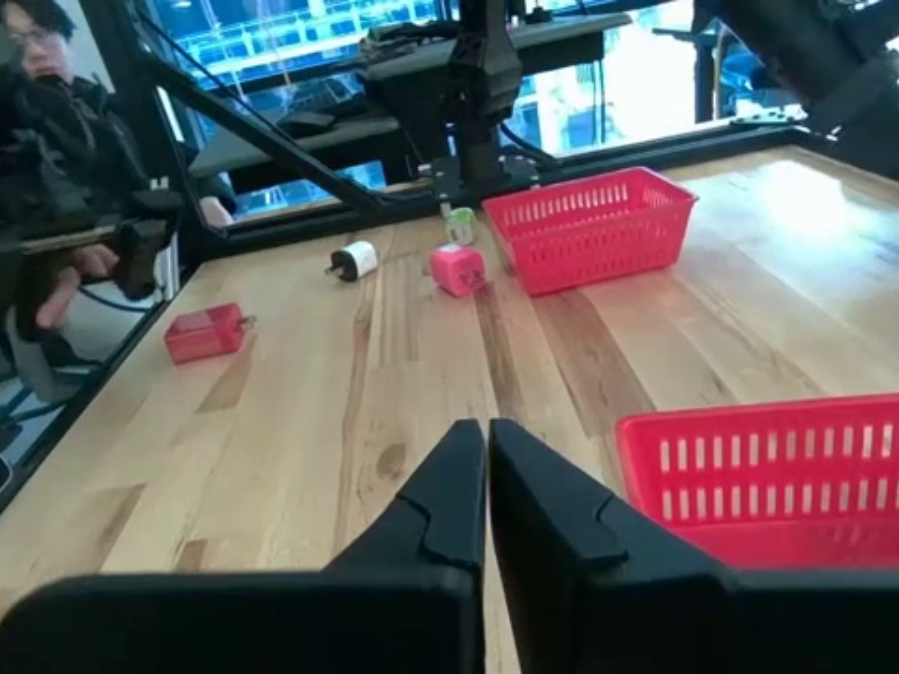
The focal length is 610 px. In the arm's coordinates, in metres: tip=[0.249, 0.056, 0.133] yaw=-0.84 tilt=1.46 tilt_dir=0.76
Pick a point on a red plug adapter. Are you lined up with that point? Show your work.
Red plug adapter: pixel (456, 263)
Where the gripper would land if lowered vertically: below the image
Offset right in the image: about -0.021 m
Offset up in the image: about 0.393 m
Image right, in the arm's axes = (cos(yaw), sin(yaw)) = (cos(-0.84), sin(-0.84)) = (0.667, -0.745)
Image up, in the arm's axes = (-sin(yaw), cos(yaw)) = (0.745, 0.667)
Move = offset right * image right + offset up * image up = -0.021 * (0.667, -0.745) + 0.393 * (0.745, 0.667) = (0.279, 0.278) m
Goal = tip + move = (0.249, 0.056) + (0.279, 0.278) = (0.528, 0.334) m
Distance to move = sqrt(0.279^2 + 0.278^2) = 0.394 m
Lined up (within 0.02 m)? 0.394 >= 0.02, so no
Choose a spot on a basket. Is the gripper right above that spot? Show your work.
Basket: pixel (589, 231)
Where the gripper would land if lowered vertically: below the image
Offset right in the image: about 0.086 m
Offset up in the image: about 0.364 m
Image right, in the arm's axes = (cos(yaw), sin(yaw)) = (cos(-0.84), sin(-0.84)) = (0.667, -0.745)
Image up, in the arm's axes = (-sin(yaw), cos(yaw)) = (0.745, 0.667)
Move = offset right * image right + offset up * image up = 0.086 * (0.667, -0.745) + 0.364 * (0.745, 0.667) = (0.329, 0.179) m
Goal = tip + move = (0.249, 0.056) + (0.329, 0.179) = (0.578, 0.235) m
Distance to move = sqrt(0.329^2 + 0.179^2) = 0.375 m
Lined up (within 0.02 m)? 0.375 >= 0.02, so no
